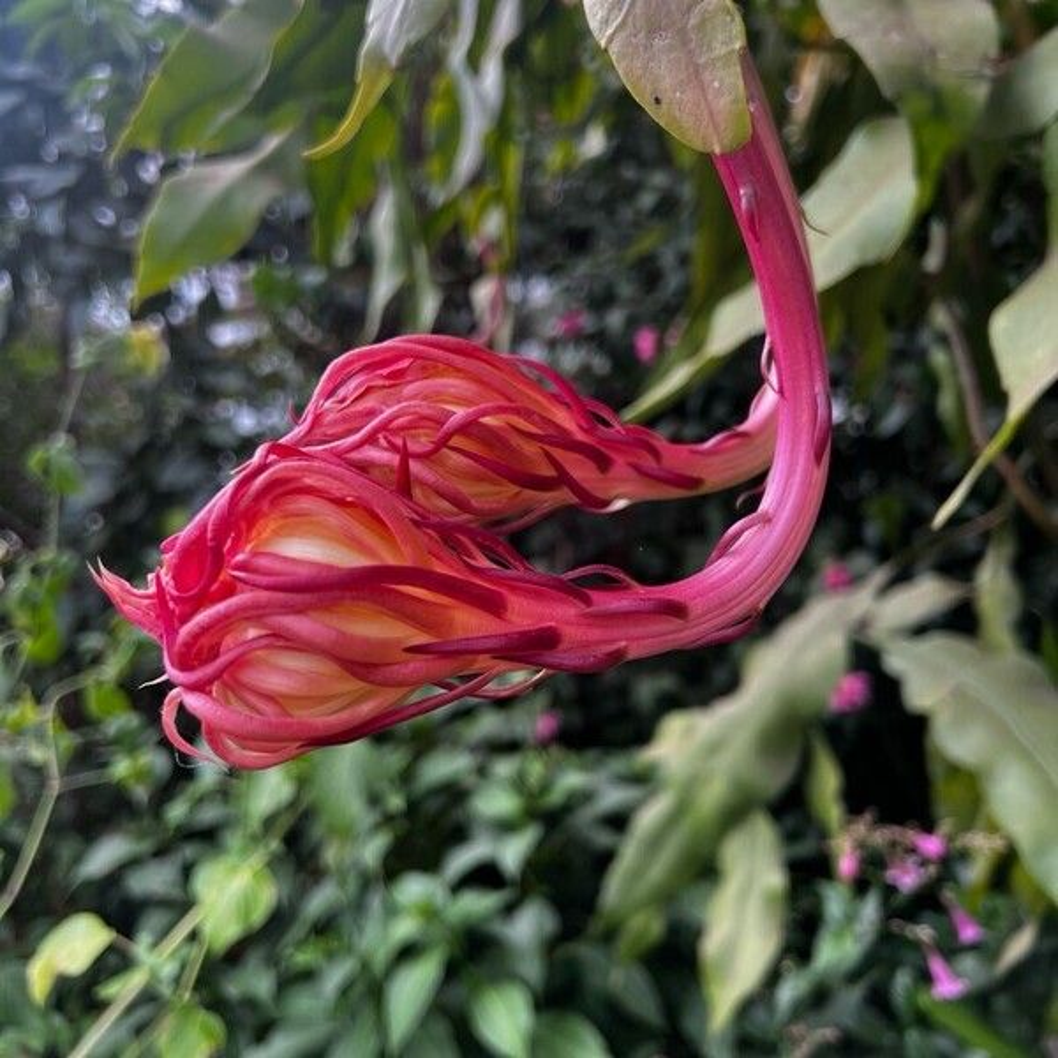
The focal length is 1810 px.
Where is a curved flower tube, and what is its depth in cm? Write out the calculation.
Position in the image: (441, 588)
Endpoints: (166, 699), (822, 381)
Size in pixels = √((822 − 166)² + (699 − 381)²) = 729 px
Real size ≈ 12.4 cm
Depth = focal length × real size ÷ size in pixels = 1810 × 12.4 ÷ 729 = 30.8 cm
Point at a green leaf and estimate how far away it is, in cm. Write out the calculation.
Position in the image: (732, 752)
Endpoints: (609, 917), (877, 579)
Size in pixels = √((877 − 609)² + (917 − 579)²) = 431 px
Real size ≈ 14.6 cm
Depth = focal length × real size ÷ size in pixels = 1810 × 14.6 ÷ 431 = 61.3 cm
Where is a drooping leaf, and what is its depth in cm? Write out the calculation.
Position in the image: (836, 245)
Endpoints: (642, 418), (910, 136)
Size in pixels = √((910 − 642)² + (418 − 136)²) = 389 px
Real size ≈ 9.9 cm
Depth = focal length × real size ÷ size in pixels = 1810 × 9.9 ÷ 389 = 46.1 cm
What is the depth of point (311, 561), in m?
0.30
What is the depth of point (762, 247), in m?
0.32
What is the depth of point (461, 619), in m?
0.31
